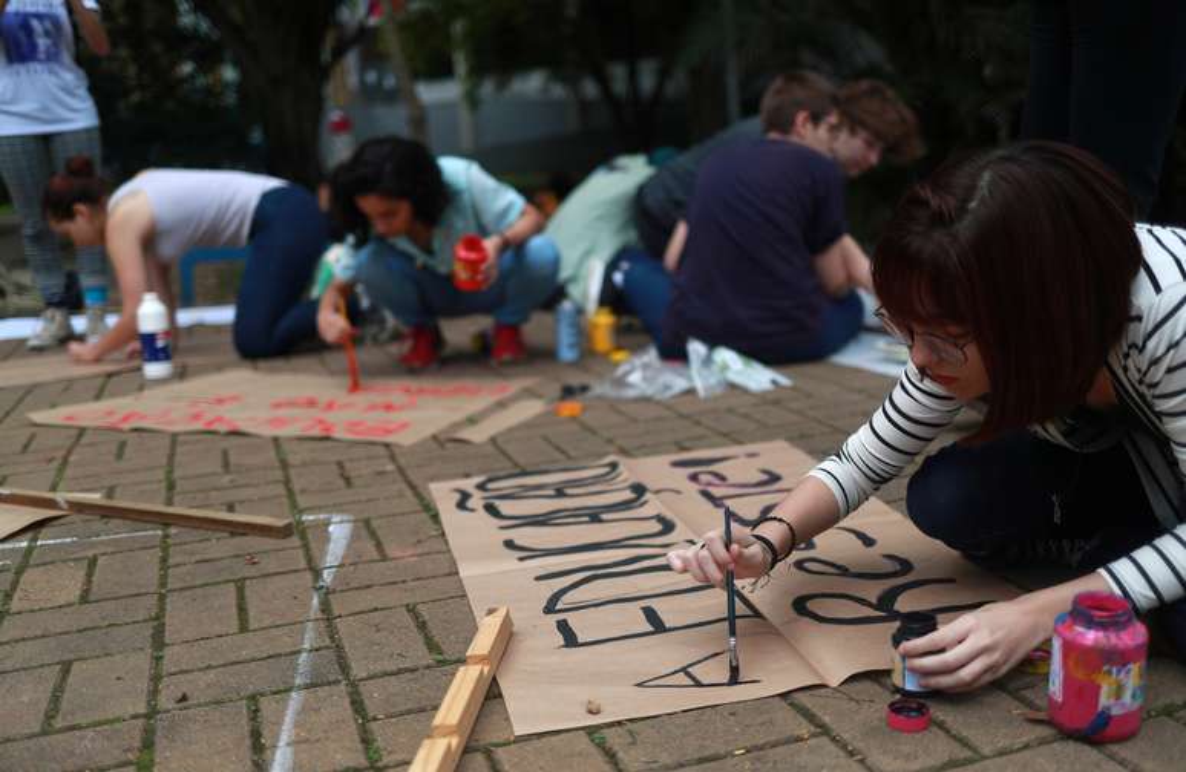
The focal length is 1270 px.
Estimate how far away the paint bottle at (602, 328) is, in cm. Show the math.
Edge pixels: (603, 306), (601, 355)
Real size ≈ 18.4 cm
Size in the image = √((603 − 601)² + (355 − 306)²) = 49 px
Depth = focal length × real size ÷ size in the image = 1270 × 18.4 ÷ 49 = 476.9 cm
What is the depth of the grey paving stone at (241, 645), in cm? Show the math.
Edge pixels: (166, 660), (301, 638)
Real size ≈ 22.2 cm
Size in the image = √((301 − 166)² + (660 − 638)²) = 137 px
Depth = focal length × real size ÷ size in the image = 1270 × 22.2 ÷ 137 = 205.8 cm
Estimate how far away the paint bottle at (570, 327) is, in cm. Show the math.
Edge pixels: (569, 298), (568, 364)
Real size ≈ 23.8 cm
Size in the image = √((569 − 568)² + (364 − 298)²) = 66 px
Depth = focal length × real size ÷ size in the image = 1270 × 23.8 ÷ 66 = 458.0 cm
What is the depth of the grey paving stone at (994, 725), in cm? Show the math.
Edge pixels: (935, 728), (1042, 705)
Real size ≈ 14.5 cm
Size in the image = √((1042 − 935)² + (728 − 705)²) = 109 px
Depth = focal length × real size ÷ size in the image = 1270 × 14.5 ÷ 109 = 168.9 cm
